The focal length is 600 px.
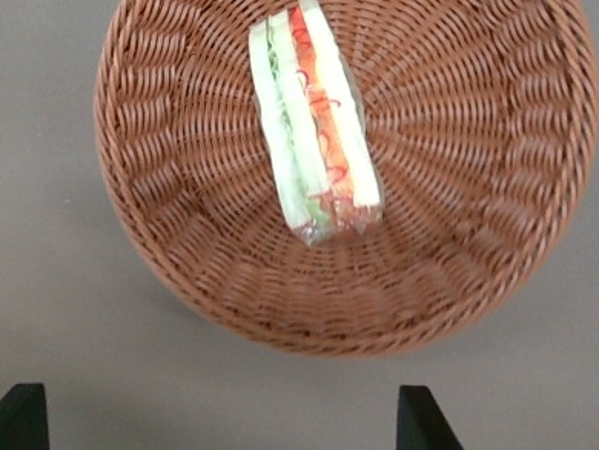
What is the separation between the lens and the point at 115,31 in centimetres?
34.3

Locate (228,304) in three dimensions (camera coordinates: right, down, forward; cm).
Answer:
(-4.6, 5.1, 38.4)

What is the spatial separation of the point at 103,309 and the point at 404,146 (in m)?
0.25

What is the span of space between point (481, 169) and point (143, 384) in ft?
0.95

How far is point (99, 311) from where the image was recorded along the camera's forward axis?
440 mm

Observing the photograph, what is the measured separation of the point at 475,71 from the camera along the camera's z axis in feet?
1.24

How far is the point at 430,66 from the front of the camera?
0.37m

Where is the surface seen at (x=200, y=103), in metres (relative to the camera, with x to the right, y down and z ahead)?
(-0.066, -0.081, 0.391)

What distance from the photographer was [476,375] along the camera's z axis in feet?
1.43

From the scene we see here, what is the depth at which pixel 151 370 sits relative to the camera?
1.470 feet

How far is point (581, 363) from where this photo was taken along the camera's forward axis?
431mm

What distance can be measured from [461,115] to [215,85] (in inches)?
6.30

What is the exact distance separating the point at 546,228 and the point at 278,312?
0.17m

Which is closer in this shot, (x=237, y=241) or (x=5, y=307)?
(x=237, y=241)

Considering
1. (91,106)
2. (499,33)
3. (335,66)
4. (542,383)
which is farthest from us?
(542,383)

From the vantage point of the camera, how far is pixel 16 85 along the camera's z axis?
405 mm

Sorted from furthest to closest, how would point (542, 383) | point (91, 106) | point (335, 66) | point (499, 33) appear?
point (542, 383), point (91, 106), point (499, 33), point (335, 66)

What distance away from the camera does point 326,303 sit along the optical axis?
1.316 ft

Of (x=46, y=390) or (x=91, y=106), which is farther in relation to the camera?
(x=46, y=390)

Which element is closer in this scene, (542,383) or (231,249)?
(231,249)

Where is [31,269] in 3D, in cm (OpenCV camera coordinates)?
(-20.0, 3.3, 43.5)

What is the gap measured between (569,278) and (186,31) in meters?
0.31

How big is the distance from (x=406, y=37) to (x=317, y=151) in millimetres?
125
